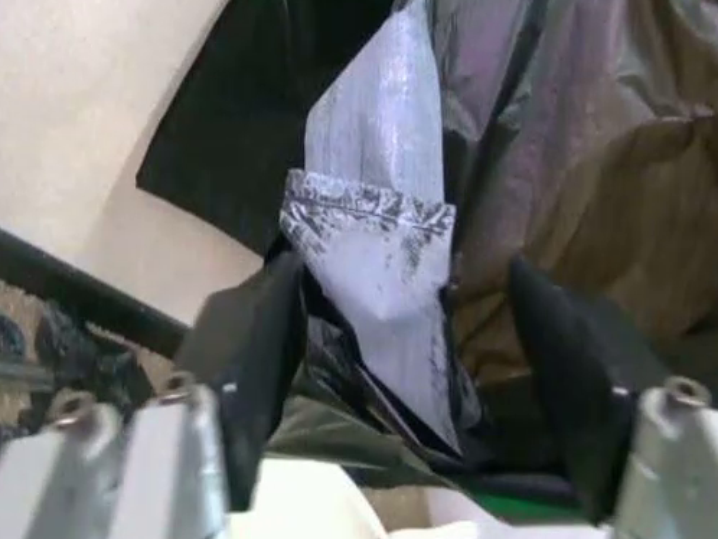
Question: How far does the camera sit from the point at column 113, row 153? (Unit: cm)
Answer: 40.5 cm.

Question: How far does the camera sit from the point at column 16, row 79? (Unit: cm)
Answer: 35.1 cm.

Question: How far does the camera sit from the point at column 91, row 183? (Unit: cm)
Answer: 41.7 cm.

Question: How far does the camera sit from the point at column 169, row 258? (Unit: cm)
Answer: 48.5 cm.

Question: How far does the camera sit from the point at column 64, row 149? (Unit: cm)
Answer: 39.2 cm.

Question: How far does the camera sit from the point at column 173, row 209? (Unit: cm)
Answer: 45.0 cm.

